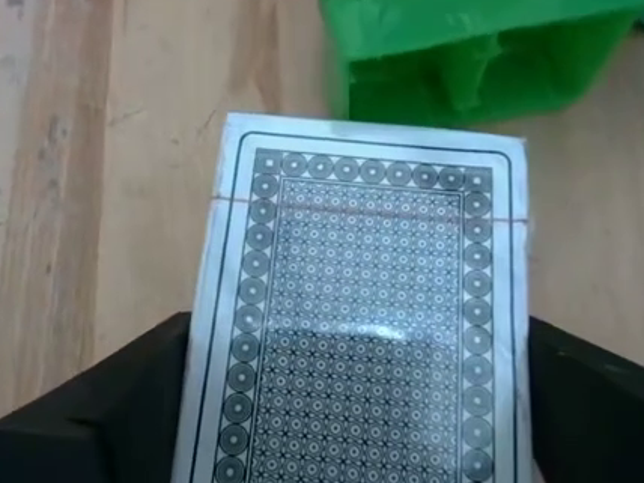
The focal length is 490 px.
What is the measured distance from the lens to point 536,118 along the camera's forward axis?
0.12 metres

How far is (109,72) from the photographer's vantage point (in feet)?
0.38

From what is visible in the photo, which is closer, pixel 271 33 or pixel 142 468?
pixel 142 468

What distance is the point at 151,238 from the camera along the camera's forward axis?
104mm

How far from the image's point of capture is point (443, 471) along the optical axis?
3.31 inches

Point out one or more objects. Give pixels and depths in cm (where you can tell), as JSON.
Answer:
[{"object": "green brick", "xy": [482, 39]}, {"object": "playing-card box", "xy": [361, 324], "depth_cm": 9.1}]

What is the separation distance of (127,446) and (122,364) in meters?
0.01

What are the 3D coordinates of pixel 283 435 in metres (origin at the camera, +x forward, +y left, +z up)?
(0.085, 0.007, -0.034)

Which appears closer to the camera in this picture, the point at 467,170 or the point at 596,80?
the point at 467,170

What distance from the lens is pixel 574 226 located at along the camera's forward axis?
0.11m

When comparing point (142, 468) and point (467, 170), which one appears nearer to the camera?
point (142, 468)

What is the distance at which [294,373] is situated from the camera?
0.287ft

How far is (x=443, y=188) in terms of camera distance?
9.8 cm

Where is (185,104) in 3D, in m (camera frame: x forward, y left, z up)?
(0.114, 0.032, 0.032)

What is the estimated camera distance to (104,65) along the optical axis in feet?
0.38

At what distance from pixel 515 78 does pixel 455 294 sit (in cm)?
5.7

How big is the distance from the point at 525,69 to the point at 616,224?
41mm

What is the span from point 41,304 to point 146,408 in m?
0.04
